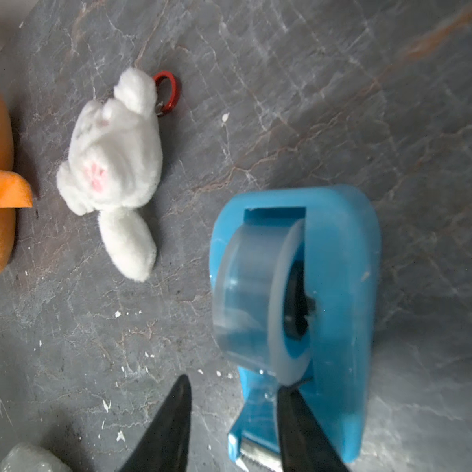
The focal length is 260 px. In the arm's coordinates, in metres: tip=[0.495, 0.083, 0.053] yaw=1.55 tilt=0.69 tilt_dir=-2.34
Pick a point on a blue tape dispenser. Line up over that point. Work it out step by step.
Blue tape dispenser: pixel (296, 241)
Going straight down, the gripper lands at: (253, 375)
Offset right in the image: about 0.021 m
Offset up in the image: about 0.049 m
Image right, in the arm's axes = (cos(yaw), sin(yaw)) = (cos(1.55), sin(1.55)) = (0.021, 1.000)
Image up, in the arm's axes = (-sin(yaw), cos(yaw)) = (-1.000, 0.021)
Move = offset right * image right + offset up * image up = 0.021 * (0.021, 1.000) + 0.049 * (-1.000, 0.021) = (-0.049, 0.022) m
New position = tip + move = (0.495, 0.083) + (-0.049, 0.022) = (0.446, 0.105) m
Distance to move = sqrt((-0.049)^2 + 0.022^2) = 0.054 m
Lined up before the move (within 0.02 m)? 0.054 >= 0.02, so no
